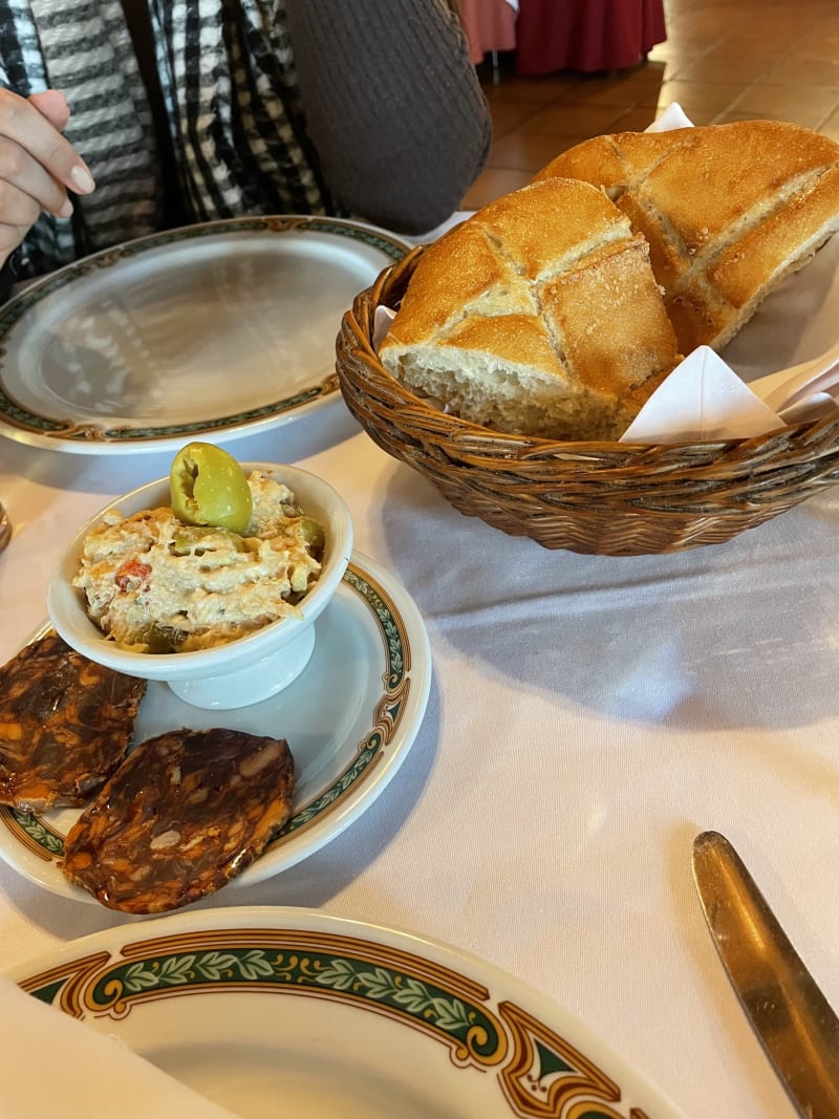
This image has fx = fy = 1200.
narrower than 1 cm, the green olive at pixel (210, 488)? (Y/N)
N

Please tell me the depth of the creamy dip as seen from the camera.
37 cm

Grasp planning: width of the cured sausage slice at pixel (180, 818)?
5 cm

Width of the crusty bread loaf at pixel (536, 317) please.
10 cm

From end to end, how long is the cured sausage slice at pixel (180, 818)?
7 cm

